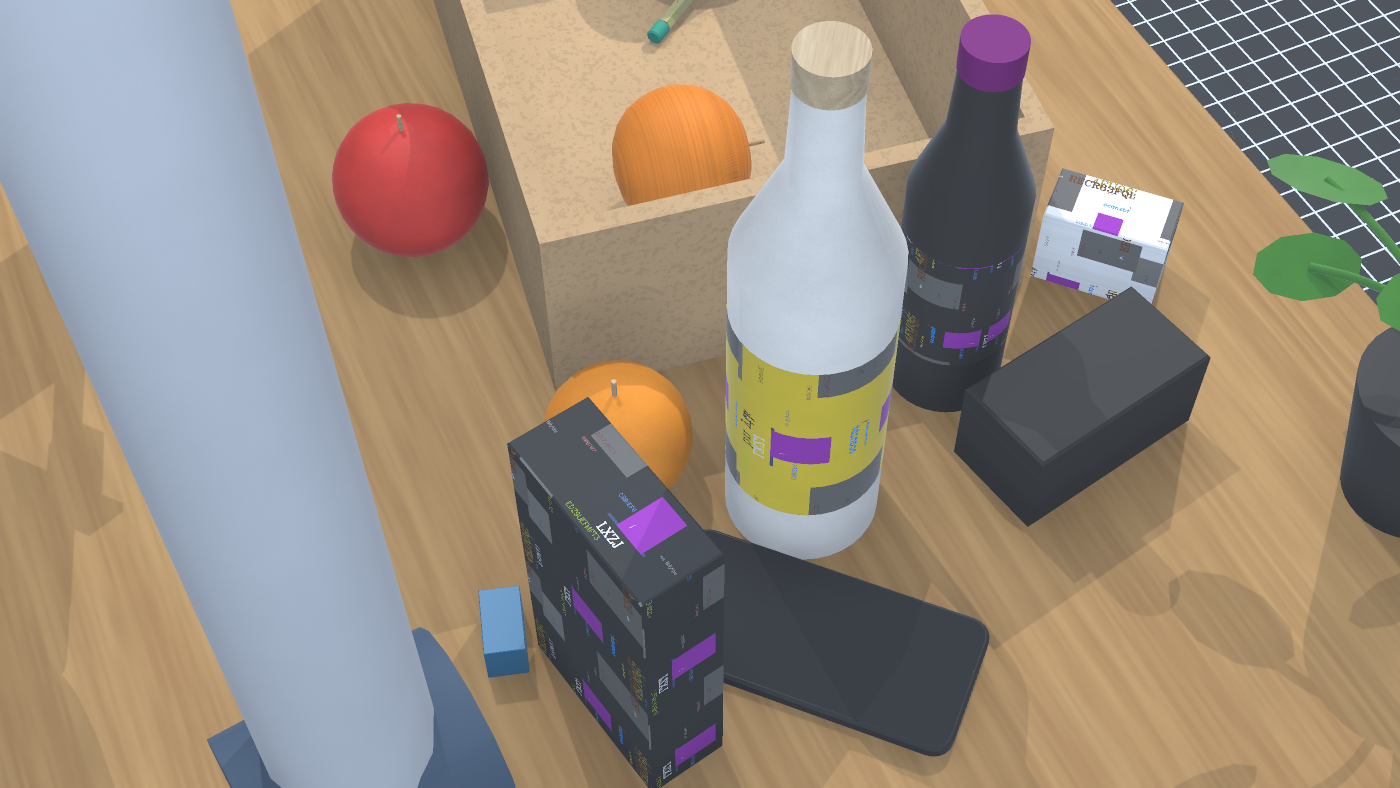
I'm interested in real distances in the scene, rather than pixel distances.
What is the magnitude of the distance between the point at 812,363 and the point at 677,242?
14.5cm

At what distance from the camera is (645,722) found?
2.588ft

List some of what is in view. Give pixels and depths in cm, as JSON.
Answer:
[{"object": "box", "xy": [1105, 237], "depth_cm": 97.4}, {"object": "phone", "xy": [847, 648], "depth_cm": 87.7}]

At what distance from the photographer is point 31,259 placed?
40.60 inches

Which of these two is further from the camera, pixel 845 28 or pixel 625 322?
pixel 625 322

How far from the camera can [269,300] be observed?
1.634 feet

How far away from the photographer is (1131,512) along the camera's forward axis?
0.93m

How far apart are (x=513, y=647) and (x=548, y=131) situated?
0.35m

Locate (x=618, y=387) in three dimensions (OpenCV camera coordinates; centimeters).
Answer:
(-3.9, -0.3, 89.3)

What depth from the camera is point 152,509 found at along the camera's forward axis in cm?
56.2

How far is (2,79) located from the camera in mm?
417

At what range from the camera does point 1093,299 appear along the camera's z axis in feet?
3.31

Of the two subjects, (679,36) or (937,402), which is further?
(679,36)

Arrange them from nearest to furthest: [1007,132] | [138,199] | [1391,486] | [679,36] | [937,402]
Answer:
1. [138,199]
2. [1007,132]
3. [1391,486]
4. [937,402]
5. [679,36]

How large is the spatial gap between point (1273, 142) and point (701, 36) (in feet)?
3.27

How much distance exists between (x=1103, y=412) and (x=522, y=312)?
0.31m

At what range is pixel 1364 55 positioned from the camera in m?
2.01

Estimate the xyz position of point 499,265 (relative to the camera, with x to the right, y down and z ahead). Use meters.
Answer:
(-0.110, -0.070, 1.027)
